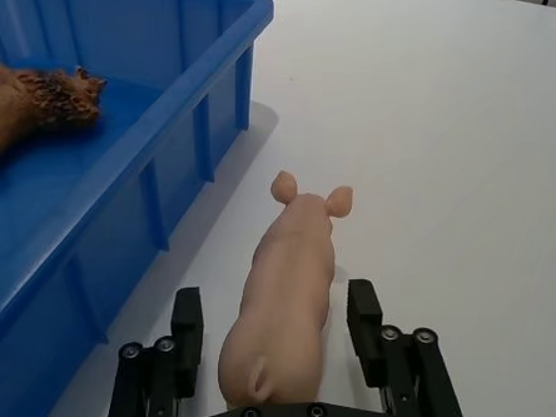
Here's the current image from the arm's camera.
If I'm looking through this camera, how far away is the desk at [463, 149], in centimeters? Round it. Approx. 29 cm
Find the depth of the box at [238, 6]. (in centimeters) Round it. Approx. 24 cm
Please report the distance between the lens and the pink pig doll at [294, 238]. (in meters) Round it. Approx. 0.17 m
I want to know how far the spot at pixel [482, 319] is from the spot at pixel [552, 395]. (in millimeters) Approx. 35 mm
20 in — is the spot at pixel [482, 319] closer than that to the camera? Yes
